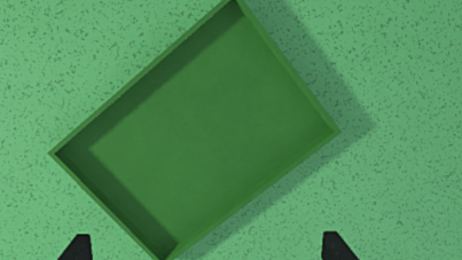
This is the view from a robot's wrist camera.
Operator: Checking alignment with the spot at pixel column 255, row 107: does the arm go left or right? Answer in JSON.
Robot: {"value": "right"}
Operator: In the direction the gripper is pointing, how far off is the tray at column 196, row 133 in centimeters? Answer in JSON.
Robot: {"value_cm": 20.0}
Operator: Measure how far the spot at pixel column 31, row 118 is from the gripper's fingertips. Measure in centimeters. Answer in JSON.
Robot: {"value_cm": 24.5}
